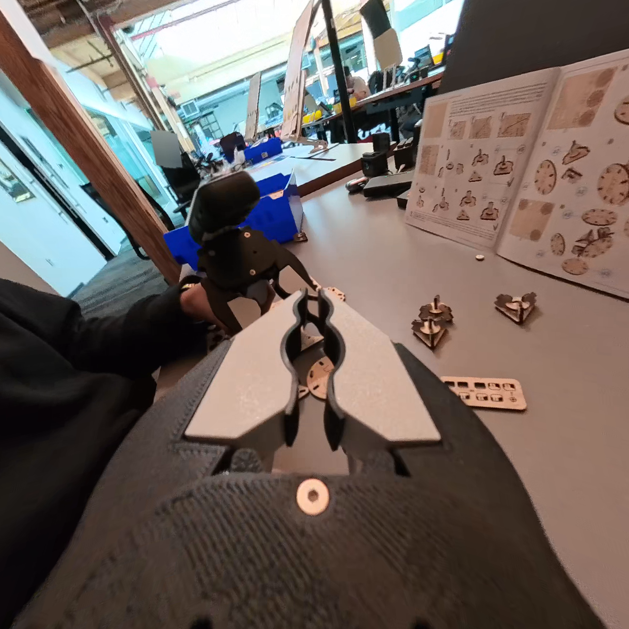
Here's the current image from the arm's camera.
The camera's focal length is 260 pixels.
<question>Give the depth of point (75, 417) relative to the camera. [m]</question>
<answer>0.25 m.</answer>
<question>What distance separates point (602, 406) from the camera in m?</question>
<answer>0.17 m.</answer>
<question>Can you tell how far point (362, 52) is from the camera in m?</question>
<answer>4.91 m.</answer>
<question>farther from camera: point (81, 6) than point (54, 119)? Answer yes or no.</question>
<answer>Yes.</answer>
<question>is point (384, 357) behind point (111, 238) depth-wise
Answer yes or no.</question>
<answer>No.</answer>
